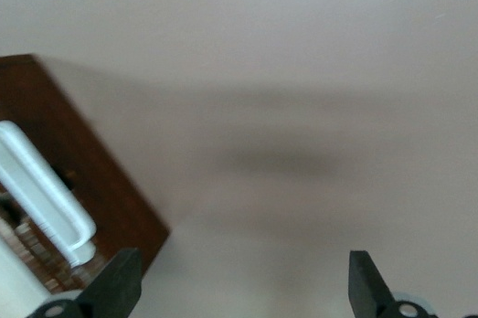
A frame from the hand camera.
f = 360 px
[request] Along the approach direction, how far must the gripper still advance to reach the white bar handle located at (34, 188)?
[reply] 9.0 in
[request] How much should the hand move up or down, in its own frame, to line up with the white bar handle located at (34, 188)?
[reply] 2.3 in down
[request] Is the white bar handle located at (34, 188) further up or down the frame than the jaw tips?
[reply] up
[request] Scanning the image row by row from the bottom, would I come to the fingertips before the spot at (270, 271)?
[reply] no
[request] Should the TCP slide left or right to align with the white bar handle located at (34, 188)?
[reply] left
